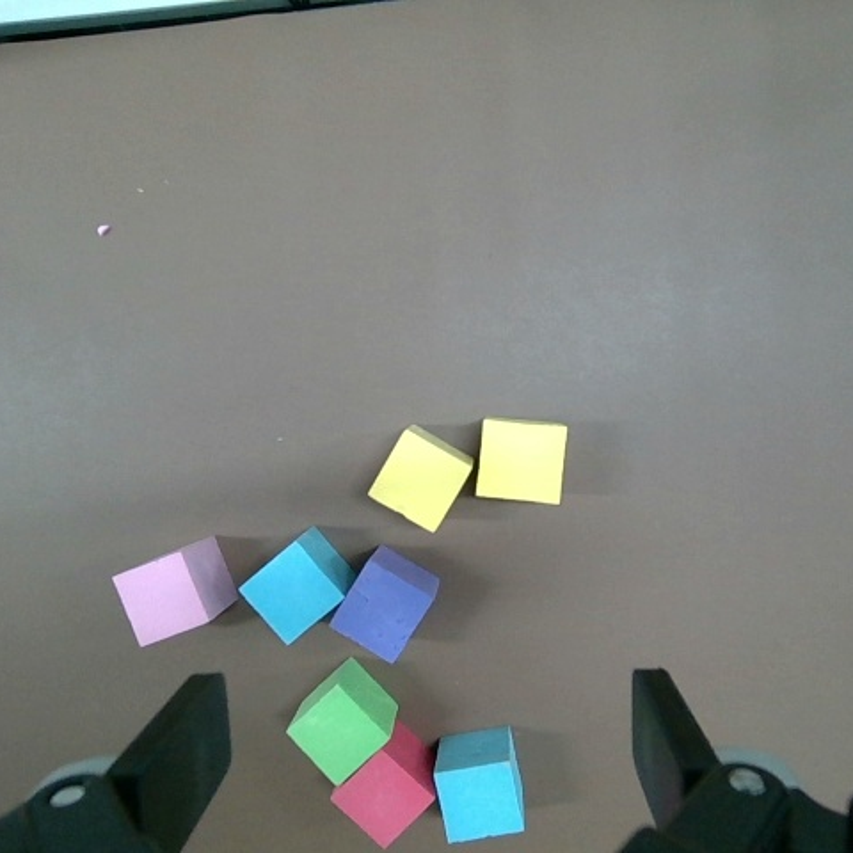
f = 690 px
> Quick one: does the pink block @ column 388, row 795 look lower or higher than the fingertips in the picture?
lower
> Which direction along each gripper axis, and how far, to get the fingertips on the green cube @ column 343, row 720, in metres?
0.090 m to the left, 0.210 m down, 0.350 m forward
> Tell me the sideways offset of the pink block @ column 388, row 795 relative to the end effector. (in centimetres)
5.6 cm to the left
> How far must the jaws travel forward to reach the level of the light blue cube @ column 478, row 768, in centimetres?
34.8 cm
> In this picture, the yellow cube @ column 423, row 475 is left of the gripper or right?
left
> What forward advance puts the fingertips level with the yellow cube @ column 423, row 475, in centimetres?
35.6 cm
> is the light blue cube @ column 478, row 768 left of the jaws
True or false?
false
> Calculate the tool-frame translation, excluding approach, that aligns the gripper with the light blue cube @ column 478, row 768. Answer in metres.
0.016 m to the right, 0.249 m down
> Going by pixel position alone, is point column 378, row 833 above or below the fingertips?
below
